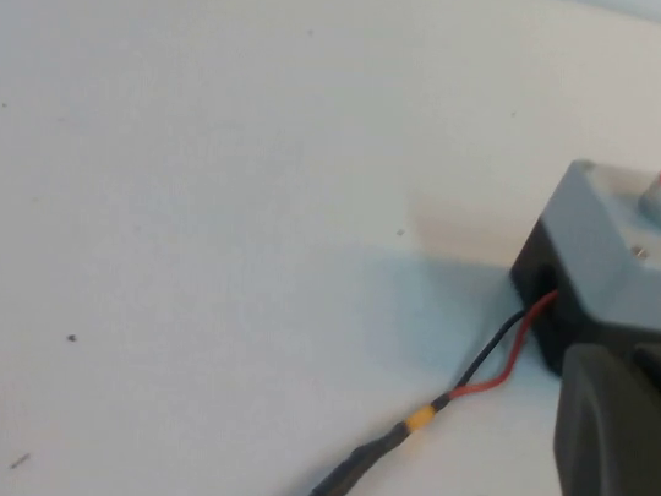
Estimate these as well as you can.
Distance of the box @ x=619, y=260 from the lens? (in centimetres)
Approximately 29.2 cm
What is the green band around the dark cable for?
The band is yellow-orange, not green; its purpose isn't clear.
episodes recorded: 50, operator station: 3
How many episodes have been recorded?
50 episodes
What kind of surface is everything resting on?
It is a plain, whitish flat surface with a few small dark specks.
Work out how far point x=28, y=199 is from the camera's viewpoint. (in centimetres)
Approximately 33.3 cm
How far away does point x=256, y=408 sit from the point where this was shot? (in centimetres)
Approximately 28.1 cm
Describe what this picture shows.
A grey and black box with a red wire and a black wire coming out of it sits at the right of a pale, speckled surface, with a dark gripper part in the lower right corner.
